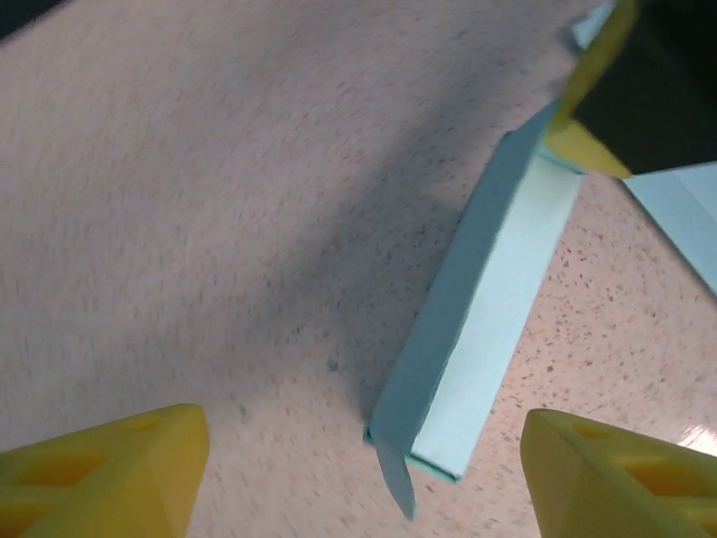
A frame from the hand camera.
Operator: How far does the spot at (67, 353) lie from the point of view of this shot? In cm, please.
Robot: 30.1 cm or so.
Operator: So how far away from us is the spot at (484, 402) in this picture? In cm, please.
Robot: Roughly 16.8 cm from the viewpoint.
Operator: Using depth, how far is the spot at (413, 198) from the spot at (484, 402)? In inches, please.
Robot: About 7.1 in, straight-line.
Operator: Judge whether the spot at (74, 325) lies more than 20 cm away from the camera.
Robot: yep
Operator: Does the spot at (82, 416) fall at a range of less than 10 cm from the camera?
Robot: nope
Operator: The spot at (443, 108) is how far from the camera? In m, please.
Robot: Roughly 0.337 m.
